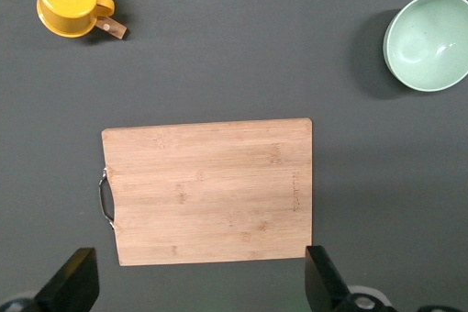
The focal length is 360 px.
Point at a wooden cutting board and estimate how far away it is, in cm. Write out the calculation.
Position in the image: (206, 193)
Opposite edges: (113, 197), (311, 187)
Apparent size = √((311 − 113)² + (197 − 187)²) = 198 px
Physical size ≈ 32.4 cm
Depth = focal length × physical size ÷ apparent size = 360 × 32.4 ÷ 198 = 58.9 cm
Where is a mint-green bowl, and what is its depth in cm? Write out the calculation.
Position in the image: (433, 43)
Opposite edges: (402, 9), (466, 73)
Apparent size = √((466 − 402)² + (73 − 9)²) = 91 px
Physical size ≈ 13.0 cm
Depth = focal length × physical size ÷ apparent size = 360 × 13.0 ÷ 91 = 51.4 cm
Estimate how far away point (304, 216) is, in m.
0.588
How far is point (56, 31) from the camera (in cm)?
47.7
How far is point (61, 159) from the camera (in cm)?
58.0
